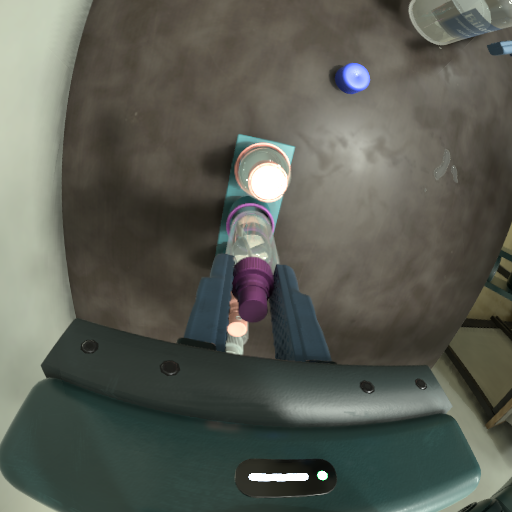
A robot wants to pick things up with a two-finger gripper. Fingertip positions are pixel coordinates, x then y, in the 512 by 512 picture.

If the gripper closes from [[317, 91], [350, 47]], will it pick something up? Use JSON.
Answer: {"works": false, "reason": "slips"}

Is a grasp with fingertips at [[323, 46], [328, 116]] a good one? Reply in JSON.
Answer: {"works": false, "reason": "slips"}

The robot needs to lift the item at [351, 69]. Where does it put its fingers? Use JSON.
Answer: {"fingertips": [[335, 58], [362, 102]]}

